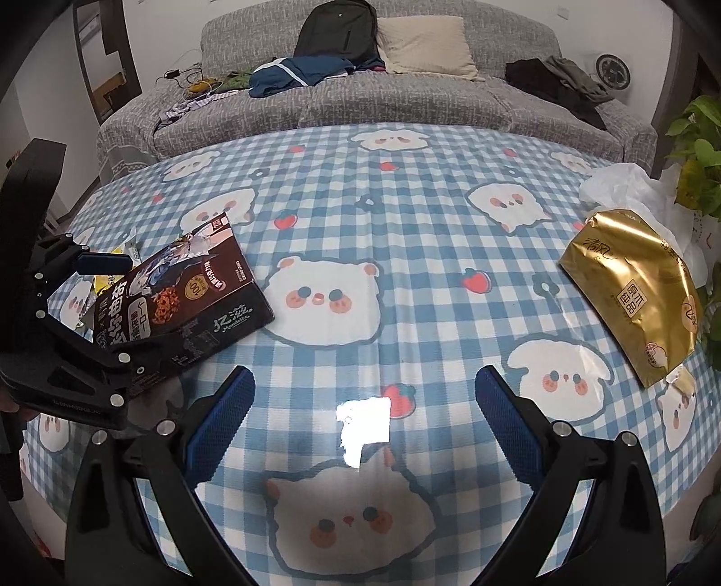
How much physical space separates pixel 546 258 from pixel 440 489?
220 millimetres

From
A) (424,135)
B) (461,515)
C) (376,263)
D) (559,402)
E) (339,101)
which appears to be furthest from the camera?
(339,101)

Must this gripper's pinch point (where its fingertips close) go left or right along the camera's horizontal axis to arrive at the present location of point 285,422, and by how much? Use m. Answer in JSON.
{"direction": "left", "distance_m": 0.052}

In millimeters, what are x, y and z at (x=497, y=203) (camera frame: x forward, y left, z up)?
(271, -143, 100)

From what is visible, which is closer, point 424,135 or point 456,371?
point 456,371

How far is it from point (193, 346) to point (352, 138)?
340 millimetres

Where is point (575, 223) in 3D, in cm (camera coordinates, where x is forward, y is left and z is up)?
(25.8, -25.0, 8.4)

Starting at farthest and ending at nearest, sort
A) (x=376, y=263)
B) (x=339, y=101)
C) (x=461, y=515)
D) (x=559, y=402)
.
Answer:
(x=339, y=101)
(x=376, y=263)
(x=559, y=402)
(x=461, y=515)

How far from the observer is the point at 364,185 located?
0.937 ft

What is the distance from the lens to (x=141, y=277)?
16.2cm

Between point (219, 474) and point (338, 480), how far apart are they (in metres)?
0.079

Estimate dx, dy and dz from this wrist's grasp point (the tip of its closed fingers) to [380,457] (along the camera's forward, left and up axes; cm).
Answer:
(1.4, -0.6, -6.0)

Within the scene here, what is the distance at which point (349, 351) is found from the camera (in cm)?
18.2

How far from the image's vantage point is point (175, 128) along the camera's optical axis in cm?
66.5

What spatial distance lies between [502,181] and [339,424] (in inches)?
12.59

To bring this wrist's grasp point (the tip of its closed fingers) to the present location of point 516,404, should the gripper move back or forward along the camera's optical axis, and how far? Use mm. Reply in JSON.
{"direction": "back", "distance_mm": 51}

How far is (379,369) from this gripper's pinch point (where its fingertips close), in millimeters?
47

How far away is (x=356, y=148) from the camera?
1.110 feet

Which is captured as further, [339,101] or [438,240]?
[339,101]

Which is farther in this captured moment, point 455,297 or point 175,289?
point 455,297

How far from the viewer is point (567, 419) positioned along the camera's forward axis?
0.145 m

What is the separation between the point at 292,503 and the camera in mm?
126

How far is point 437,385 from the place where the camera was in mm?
167

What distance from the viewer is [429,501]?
0.413 feet

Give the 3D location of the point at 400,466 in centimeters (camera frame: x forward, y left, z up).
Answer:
(13.9, -1.9, -10.1)

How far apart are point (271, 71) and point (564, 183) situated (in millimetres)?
1067

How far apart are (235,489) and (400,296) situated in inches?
7.05
